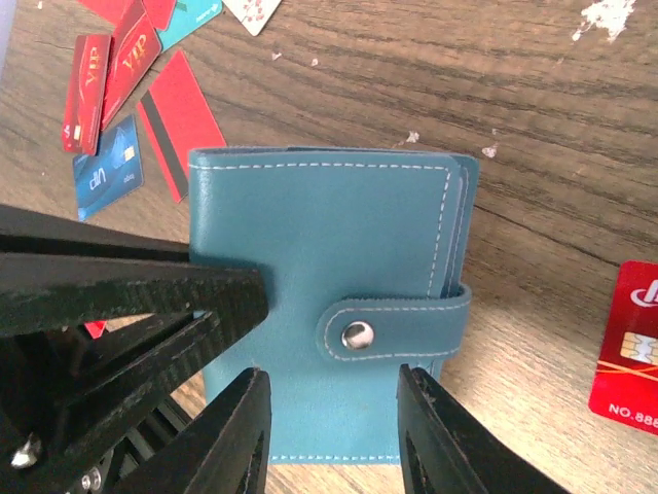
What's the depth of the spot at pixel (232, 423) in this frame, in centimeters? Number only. 6.8
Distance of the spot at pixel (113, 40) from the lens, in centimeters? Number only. 29.6
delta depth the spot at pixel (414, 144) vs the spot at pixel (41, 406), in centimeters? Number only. 7.4
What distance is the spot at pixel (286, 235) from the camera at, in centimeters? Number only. 10.5
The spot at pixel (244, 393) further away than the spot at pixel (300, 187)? No.
